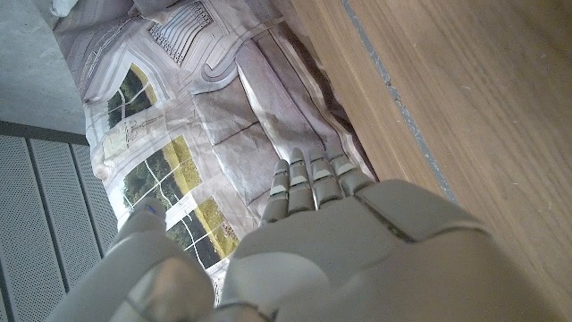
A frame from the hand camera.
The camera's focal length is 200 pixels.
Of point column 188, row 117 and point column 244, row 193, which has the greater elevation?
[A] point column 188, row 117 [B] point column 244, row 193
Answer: [A]
